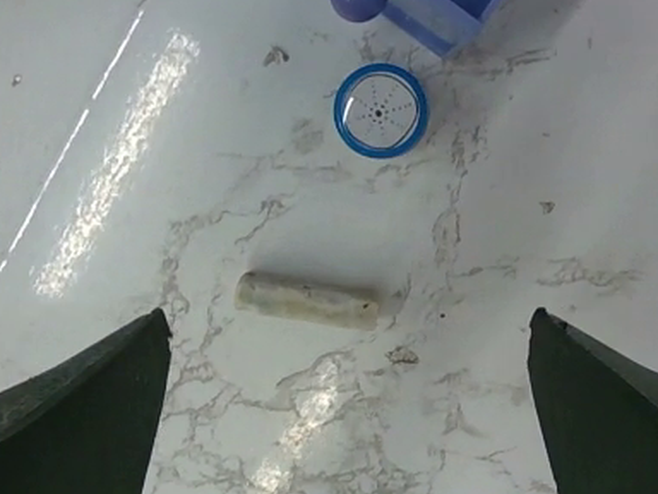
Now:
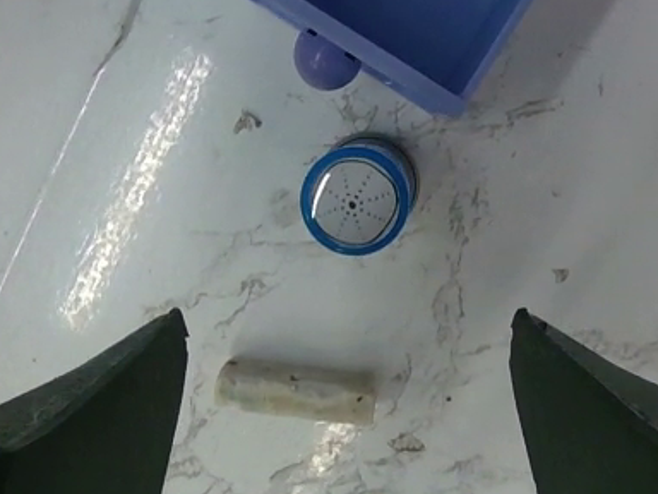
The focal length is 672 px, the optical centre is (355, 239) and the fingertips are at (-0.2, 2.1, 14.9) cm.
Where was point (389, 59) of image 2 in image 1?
out of view
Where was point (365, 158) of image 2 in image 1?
[392, 73]
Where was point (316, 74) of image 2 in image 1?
[348, 6]
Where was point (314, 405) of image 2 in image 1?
[324, 310]
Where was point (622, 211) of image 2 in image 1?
[603, 153]
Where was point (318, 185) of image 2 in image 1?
[350, 94]
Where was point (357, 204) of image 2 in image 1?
[382, 113]
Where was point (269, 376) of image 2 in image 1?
[285, 284]
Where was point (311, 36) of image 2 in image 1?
out of view
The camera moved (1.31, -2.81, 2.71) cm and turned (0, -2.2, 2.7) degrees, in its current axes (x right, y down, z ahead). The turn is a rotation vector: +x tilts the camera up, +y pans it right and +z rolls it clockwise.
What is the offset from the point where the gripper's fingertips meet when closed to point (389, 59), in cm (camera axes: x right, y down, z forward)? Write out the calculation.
In image 1: out of view, so can't triangulate
Depth ≈ 14.7 cm
Right of the camera = (x − centre x) × depth / focal length = (389 − 355) × 14.7 / 672 = 0.7 cm
Down from the camera = (y − centre y) × depth / focal length = (59 − 239) × 14.7 / 672 = -3.9 cm
From the fingertips = (right, down, depth) − fingertips = (0.7, -3.9, 14.7) − (-0.2, 2.1, 14.9) = (0.9, -6.0, -0.2) cm
If I closed now, would that point be between the fingertips? no
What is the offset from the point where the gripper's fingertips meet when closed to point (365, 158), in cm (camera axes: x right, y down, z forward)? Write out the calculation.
In image 1: (392, 73)
Lens distortion: small
With the camera's turn undone = (392, 73) rotated by (0, 2.2, -2.7) degrees = (410, 70)
Parallax in y = 70 − 158 = -88 px
Pixels from centre = 70 − 239 = -169 px
Depth = (focal length × move down − pixels from centre × move ahead) / parallax = (672 × (-2.81) − (-169) × 2.71) / (-88) = (-1888.32 − (-457.99)) / (-88) = -1430.33 / (-88) = 16.3 cm
Right of the camera = (x − centre x) × depth / focal length = (365 − 355) × 16.3 / 672 = 0.2 cm
Down from the camera = (y − centre y) × depth / focal length = (158 − 239) × 16.3 / 672 = -2.0 cm
From the fingertips = (right, down, depth) − fingertips = (0.2, -2.0, 16.3) − (-0.2, 2.1, 14.9) = (0.4, -4.1, 1.4) cm
If I closed now, would that point be between the fingertips? no
